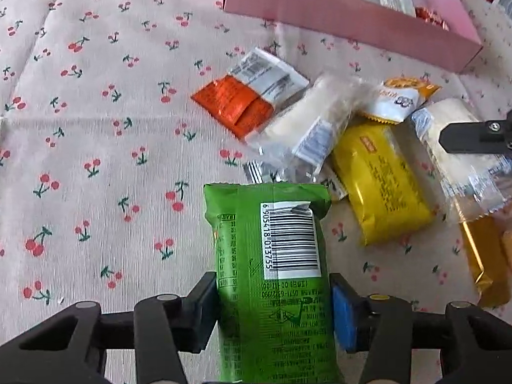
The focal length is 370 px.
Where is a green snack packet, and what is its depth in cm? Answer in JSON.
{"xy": [276, 332], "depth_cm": 12.3}
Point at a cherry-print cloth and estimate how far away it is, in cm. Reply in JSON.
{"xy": [46, 154], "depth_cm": 19.8}
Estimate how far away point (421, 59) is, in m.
0.33
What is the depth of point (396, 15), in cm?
27.9
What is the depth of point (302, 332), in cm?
12.2
